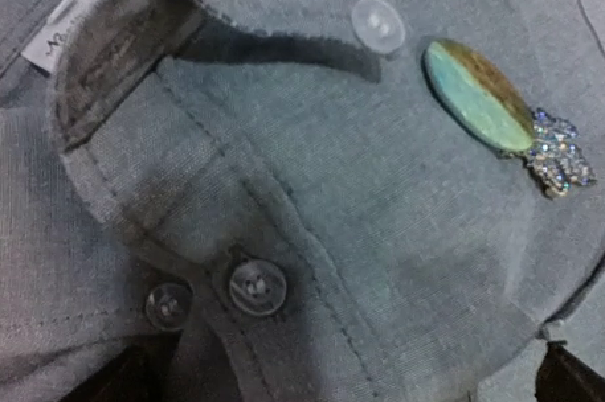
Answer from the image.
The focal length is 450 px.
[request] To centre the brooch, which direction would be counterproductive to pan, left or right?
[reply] left
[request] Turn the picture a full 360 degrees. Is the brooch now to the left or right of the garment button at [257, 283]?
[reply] right
